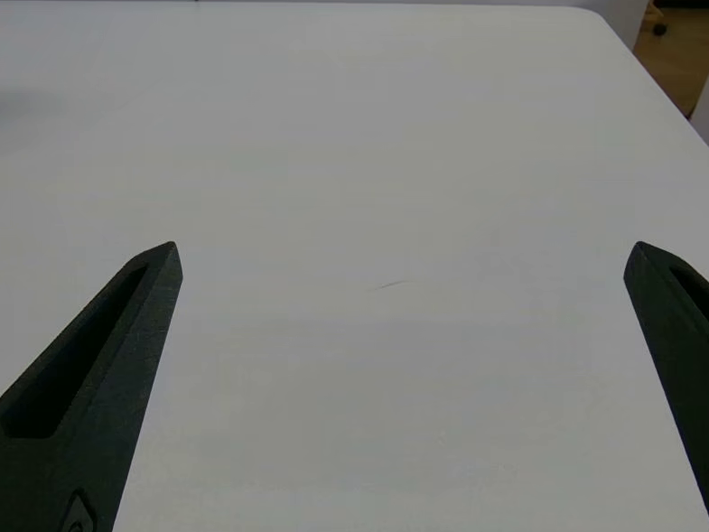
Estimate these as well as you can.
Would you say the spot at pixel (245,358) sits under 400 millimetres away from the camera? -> Yes
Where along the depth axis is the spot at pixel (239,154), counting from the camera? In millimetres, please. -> Approximately 414 millimetres.
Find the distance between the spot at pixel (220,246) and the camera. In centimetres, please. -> Its depth is about 35.1 centimetres.
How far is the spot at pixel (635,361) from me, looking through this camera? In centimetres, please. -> Looks like 29.5 centimetres.
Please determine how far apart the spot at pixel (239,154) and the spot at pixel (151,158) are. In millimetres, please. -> Looks like 62 millimetres.
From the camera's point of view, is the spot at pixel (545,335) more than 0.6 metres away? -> No
